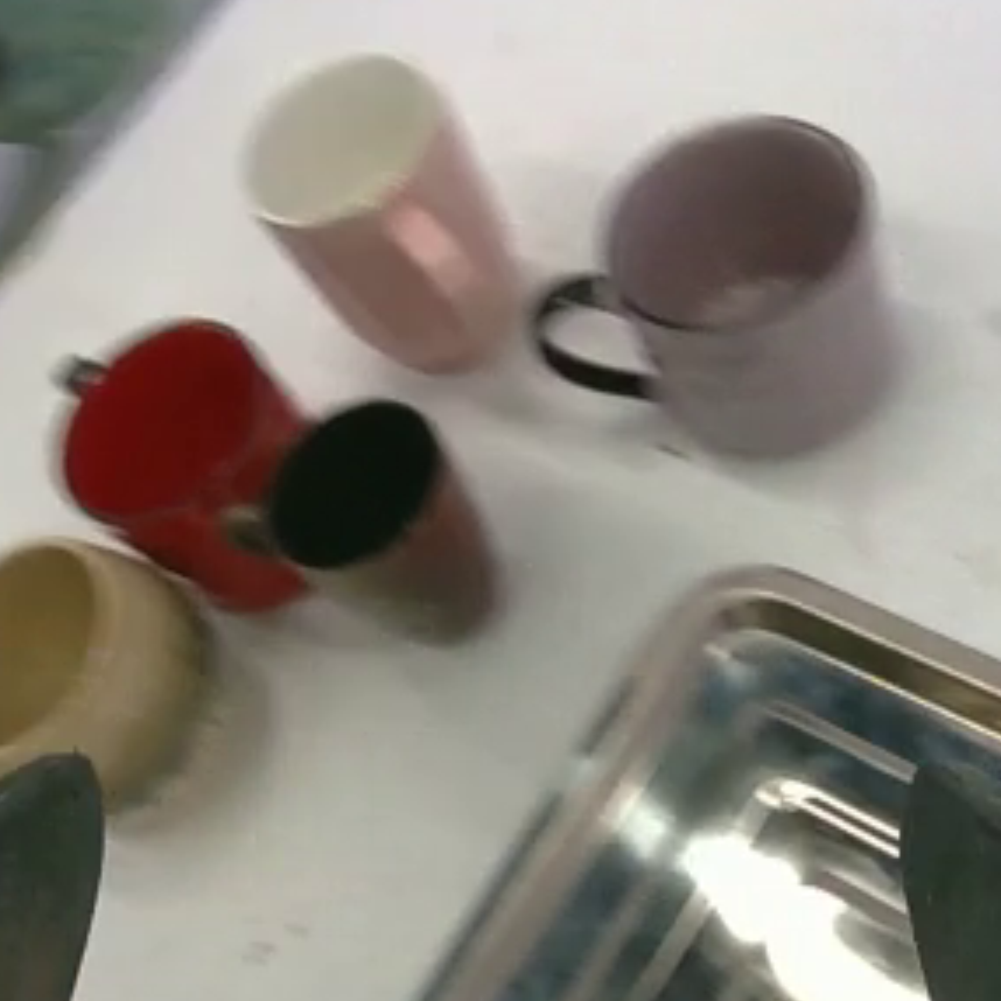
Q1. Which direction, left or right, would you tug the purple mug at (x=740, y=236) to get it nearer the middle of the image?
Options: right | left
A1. left

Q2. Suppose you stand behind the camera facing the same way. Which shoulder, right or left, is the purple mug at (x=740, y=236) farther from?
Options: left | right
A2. left

